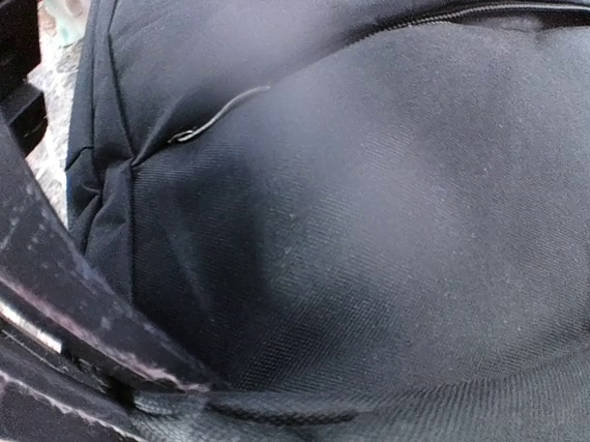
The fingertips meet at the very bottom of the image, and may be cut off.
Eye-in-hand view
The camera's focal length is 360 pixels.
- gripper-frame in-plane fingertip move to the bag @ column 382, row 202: right 2 centimeters, up 6 centimeters
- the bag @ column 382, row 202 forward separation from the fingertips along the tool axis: 2 centimeters
